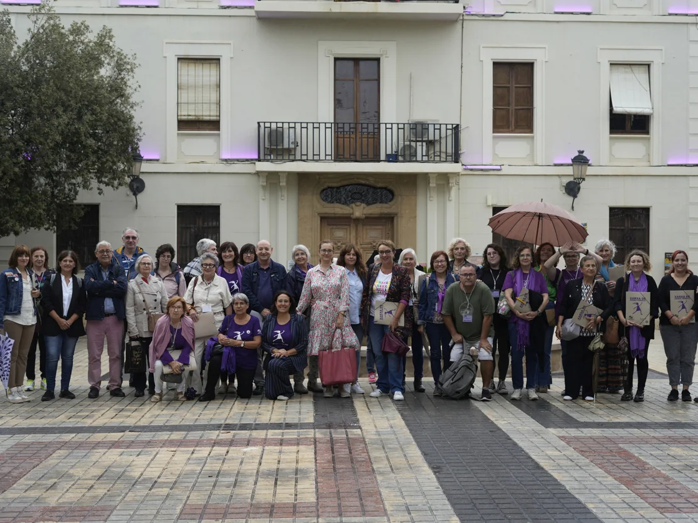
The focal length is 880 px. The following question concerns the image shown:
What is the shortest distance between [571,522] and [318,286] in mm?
5090

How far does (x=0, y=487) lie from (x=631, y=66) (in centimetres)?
1817

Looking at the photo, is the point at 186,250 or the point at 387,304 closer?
the point at 387,304

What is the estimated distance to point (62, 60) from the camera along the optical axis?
17.6m

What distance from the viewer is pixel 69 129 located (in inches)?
691

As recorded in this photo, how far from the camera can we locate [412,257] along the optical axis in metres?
10.4

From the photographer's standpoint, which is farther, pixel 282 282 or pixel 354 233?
pixel 354 233

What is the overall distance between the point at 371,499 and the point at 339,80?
15689 mm

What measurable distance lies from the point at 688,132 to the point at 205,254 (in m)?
14.7

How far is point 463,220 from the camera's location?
20557 millimetres

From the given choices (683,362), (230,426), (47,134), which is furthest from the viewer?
(47,134)

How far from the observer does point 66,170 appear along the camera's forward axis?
59.9 feet

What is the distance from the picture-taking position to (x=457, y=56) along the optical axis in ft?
66.9

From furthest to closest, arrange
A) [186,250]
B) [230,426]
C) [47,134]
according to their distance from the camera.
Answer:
[186,250]
[47,134]
[230,426]

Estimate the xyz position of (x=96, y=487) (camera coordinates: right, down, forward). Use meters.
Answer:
(-1.81, 1.62, 6.28)

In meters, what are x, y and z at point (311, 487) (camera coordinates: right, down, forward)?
(-0.27, 1.61, 6.26)

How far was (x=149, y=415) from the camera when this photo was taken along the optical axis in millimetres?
9040

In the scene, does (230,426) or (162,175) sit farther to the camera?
(162,175)

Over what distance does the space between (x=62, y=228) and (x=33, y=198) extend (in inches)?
80.9

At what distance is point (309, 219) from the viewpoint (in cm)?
2043

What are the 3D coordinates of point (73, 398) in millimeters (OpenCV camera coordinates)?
(-3185, 1584, 10137)

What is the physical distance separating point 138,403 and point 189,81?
472 inches

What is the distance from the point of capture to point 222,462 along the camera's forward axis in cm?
699
